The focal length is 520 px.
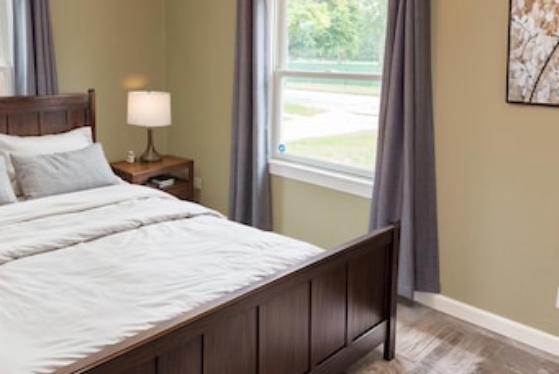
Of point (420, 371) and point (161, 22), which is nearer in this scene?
point (420, 371)

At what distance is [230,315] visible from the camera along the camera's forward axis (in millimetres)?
1880

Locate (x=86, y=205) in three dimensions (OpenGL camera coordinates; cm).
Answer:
(-113, -11, -296)

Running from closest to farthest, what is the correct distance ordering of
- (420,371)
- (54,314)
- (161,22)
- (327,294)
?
(54,314)
(327,294)
(420,371)
(161,22)

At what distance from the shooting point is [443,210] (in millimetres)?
3242

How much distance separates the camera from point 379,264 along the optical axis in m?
2.68

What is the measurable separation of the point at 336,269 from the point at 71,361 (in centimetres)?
118

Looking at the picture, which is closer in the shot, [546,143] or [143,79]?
[546,143]

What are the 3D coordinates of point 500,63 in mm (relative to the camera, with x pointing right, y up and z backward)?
(1196, 683, -2868)

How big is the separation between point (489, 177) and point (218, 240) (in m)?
1.57

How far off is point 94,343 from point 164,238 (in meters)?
0.97

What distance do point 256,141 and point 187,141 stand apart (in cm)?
98

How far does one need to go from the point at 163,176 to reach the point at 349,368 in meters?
2.43

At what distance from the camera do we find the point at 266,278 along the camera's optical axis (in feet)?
6.89

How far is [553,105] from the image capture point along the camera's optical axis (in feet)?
8.95

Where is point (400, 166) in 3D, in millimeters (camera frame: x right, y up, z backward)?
(738, 137, -3269)

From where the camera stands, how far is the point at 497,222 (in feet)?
10.0

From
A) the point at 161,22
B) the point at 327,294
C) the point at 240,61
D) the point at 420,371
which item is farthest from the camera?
the point at 161,22

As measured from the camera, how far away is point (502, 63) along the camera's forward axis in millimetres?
2863

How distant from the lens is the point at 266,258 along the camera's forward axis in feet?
8.07

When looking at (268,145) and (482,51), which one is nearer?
(482,51)

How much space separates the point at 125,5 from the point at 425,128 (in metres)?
2.75

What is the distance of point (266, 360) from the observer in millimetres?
2098
